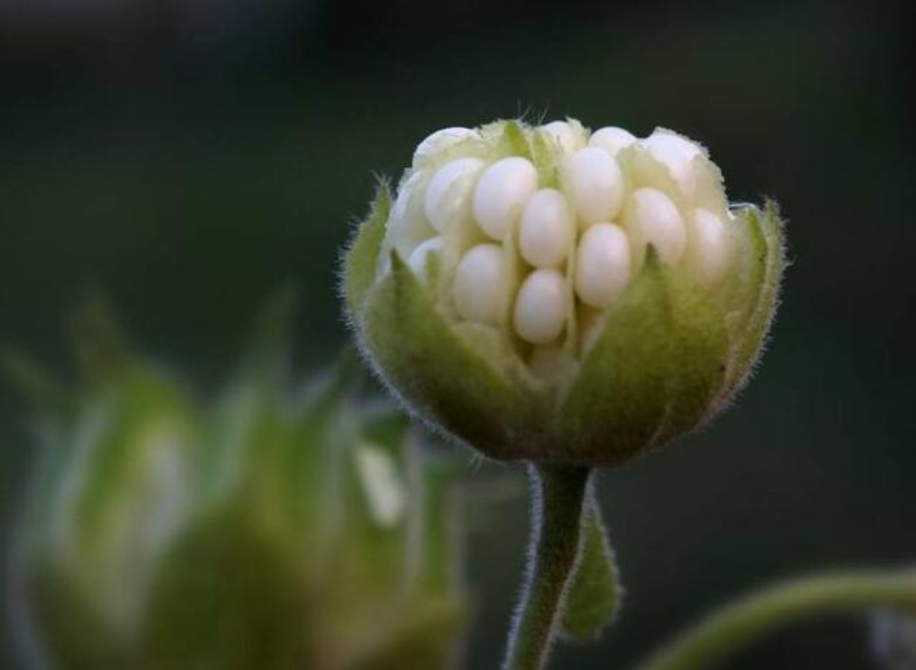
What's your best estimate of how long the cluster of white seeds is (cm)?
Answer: 1.7 centimeters
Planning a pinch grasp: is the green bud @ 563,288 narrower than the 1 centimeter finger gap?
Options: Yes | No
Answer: No
